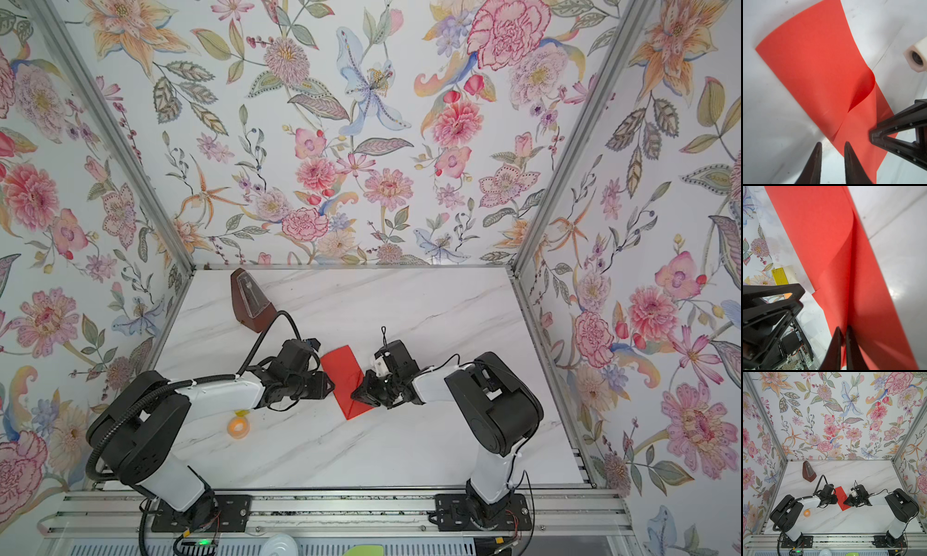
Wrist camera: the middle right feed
The Euclidean distance from the yellow block at (779, 276) to the paper at (827, 233) measures 29 cm.
Of the yellow block at (779, 276) and the paper at (827, 233), the one farther from the camera is the yellow block.
Measured from the camera, point (899, 246) is 4 cm away.
From where the picture was taken, point (751, 202) is about 50 cm away.
In this image, the depth of point (815, 217) is roughly 8 cm.
The straight-line distance between point (751, 202) and point (852, 325) is 69 cm.
Between point (893, 303) and point (753, 212), the one that lies farther from the camera is point (753, 212).
Straight-line distance, point (753, 212) to point (876, 361): 70 cm.
